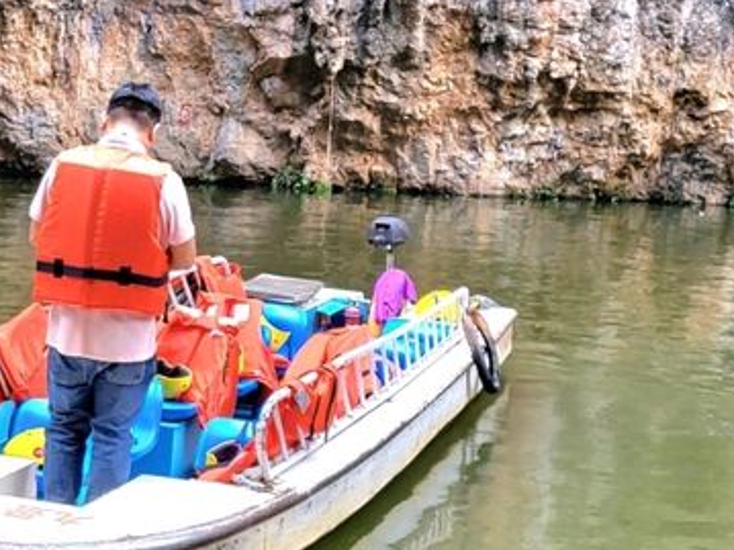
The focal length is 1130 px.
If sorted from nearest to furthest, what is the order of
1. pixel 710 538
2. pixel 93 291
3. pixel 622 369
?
pixel 93 291 < pixel 710 538 < pixel 622 369

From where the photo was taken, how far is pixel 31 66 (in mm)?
22785

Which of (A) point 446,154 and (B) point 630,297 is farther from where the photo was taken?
(A) point 446,154

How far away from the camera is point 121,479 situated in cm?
439

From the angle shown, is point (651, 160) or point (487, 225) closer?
point (487, 225)

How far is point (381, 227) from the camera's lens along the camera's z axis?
821 cm

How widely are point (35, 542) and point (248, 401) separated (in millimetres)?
2306

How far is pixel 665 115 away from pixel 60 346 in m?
25.1

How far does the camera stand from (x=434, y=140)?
85.8ft

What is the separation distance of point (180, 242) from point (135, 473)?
124 centimetres

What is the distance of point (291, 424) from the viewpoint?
511cm

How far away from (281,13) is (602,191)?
933 cm

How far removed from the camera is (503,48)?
2548 cm

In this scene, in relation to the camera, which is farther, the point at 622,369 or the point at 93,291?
the point at 622,369

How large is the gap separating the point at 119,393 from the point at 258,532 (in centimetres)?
77

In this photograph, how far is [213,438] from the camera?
5135mm

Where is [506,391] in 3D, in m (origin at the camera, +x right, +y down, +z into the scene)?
(1.00, 0.84, 8.22)

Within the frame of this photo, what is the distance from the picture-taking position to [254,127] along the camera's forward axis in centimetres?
2488

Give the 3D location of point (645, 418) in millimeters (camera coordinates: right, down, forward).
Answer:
(1869, 965, 7747)

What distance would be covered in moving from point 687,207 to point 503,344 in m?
20.2

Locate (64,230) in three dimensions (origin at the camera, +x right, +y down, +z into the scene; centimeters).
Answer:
(-112, -17, 411)

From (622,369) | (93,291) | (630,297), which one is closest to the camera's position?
(93,291)

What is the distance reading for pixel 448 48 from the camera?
25415 mm
